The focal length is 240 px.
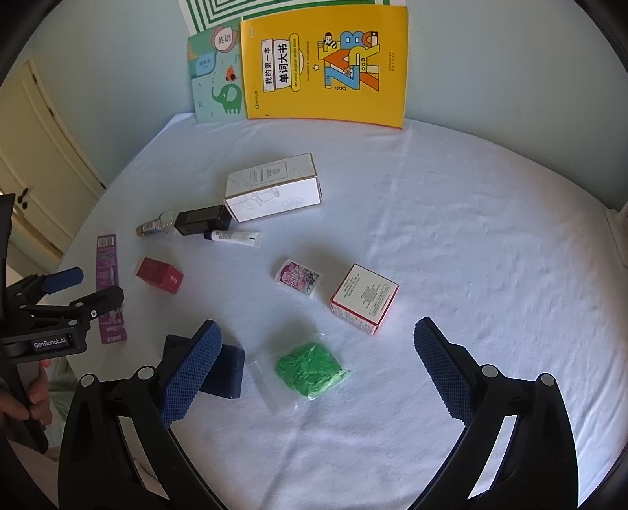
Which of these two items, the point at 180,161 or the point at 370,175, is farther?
the point at 180,161

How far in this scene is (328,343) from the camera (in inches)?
8.23

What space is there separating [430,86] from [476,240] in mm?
306

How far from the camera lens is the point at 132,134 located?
0.75 metres

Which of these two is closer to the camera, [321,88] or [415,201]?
[415,201]

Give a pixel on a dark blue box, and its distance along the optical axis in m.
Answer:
[224, 373], 0.187 m

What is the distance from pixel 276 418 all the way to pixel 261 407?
0.058 ft

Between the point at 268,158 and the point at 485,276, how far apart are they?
13.75 inches

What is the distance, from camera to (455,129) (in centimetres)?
36.5

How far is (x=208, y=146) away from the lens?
42.8cm

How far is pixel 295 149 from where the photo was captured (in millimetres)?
367

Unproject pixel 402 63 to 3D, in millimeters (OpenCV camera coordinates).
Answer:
(143, -313, 281)

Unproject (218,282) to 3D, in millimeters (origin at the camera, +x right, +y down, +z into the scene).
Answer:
(-109, 31, 259)

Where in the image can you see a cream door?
(43, 164)

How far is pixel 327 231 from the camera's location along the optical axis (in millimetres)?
273

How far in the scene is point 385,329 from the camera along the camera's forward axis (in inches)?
8.17

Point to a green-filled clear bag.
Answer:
[310,369]

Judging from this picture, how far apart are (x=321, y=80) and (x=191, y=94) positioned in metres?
0.43

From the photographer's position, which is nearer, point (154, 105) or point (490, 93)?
point (490, 93)

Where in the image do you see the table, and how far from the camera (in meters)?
(491, 235), 0.238 meters

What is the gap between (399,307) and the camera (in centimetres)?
21.6
